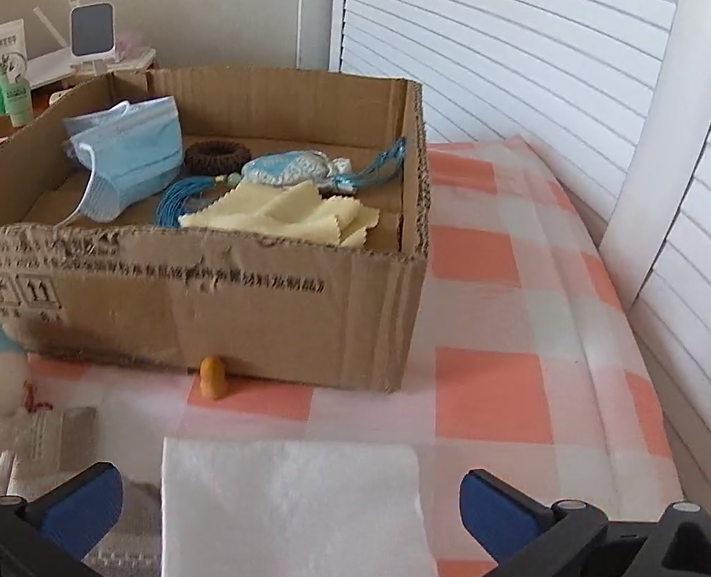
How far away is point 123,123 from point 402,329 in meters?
0.230

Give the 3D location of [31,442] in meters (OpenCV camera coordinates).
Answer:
(-0.125, 0.058, 0.170)

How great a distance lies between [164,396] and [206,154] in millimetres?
199

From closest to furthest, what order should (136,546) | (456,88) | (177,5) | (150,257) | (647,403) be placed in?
(136,546) < (150,257) < (647,403) < (456,88) < (177,5)

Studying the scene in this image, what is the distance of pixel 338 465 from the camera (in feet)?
0.639

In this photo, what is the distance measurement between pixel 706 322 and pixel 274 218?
10.96 inches

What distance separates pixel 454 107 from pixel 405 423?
0.490 meters

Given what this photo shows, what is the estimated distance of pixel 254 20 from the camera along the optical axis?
895 millimetres

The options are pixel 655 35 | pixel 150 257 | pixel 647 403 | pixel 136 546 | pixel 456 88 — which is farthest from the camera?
pixel 456 88

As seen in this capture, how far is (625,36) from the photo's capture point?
0.343 meters

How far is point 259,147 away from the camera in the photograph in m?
0.398

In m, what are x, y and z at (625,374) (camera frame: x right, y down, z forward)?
(0.148, 0.043, 0.257)

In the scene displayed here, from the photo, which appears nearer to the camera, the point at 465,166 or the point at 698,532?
the point at 698,532

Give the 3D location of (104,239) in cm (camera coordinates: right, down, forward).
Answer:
(-9.4, -2.0, 18.4)

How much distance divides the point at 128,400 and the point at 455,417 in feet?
0.484

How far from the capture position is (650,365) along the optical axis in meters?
0.337

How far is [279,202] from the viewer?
0.979ft

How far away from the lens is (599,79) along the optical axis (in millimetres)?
383

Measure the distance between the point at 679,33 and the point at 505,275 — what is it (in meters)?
0.202

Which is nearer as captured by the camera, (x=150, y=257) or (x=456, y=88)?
(x=150, y=257)

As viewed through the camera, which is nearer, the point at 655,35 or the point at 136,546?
the point at 136,546

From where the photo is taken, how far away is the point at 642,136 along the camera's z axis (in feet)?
1.021

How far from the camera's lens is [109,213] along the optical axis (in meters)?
0.280
